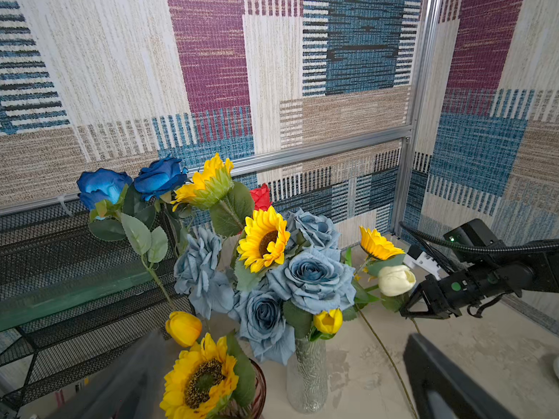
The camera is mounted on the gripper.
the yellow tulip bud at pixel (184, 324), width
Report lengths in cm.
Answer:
4.2
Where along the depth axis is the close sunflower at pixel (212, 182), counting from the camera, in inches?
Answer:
11.2
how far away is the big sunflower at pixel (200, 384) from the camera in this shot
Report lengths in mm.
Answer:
275
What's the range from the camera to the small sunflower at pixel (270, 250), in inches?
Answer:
10.3
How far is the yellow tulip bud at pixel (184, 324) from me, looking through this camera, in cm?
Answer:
29.6
